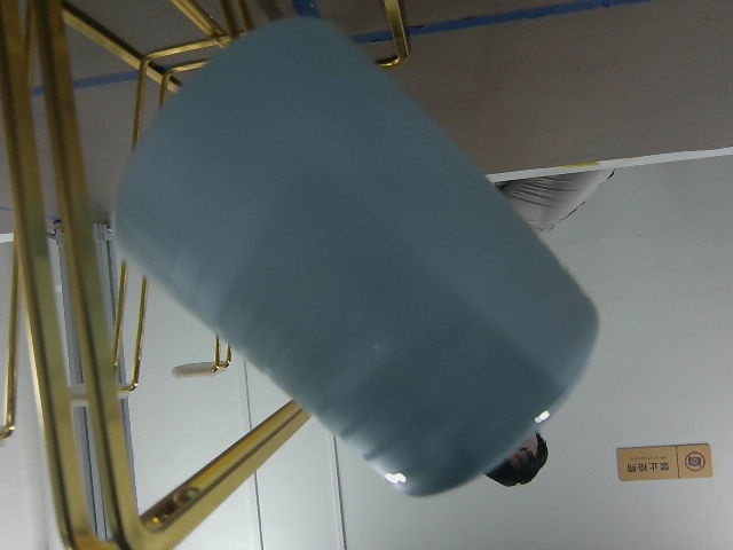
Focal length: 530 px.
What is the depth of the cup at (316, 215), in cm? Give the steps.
Actual span ≈ 11.1 cm
Endpoints: (174, 96), (548, 411)
Span in pixels = √((548 - 174)² + (411 - 96)²) = 489 px
Distance = focal length · actual span / span in pixels = 530 · 11.1 / 489 = 12.0 cm
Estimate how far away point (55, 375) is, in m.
0.105
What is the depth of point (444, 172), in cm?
12.4
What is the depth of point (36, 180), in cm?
10.8
